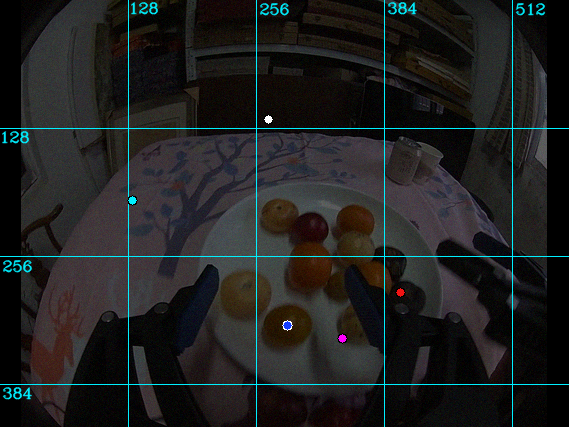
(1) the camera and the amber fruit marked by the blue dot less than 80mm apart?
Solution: no
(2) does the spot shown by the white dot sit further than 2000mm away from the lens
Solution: no
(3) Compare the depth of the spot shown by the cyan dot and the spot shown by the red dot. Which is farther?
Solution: the spot shown by the cyan dot
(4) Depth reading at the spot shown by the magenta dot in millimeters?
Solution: roughly 151mm
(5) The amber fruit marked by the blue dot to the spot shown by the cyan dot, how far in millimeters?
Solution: roughly 315mm
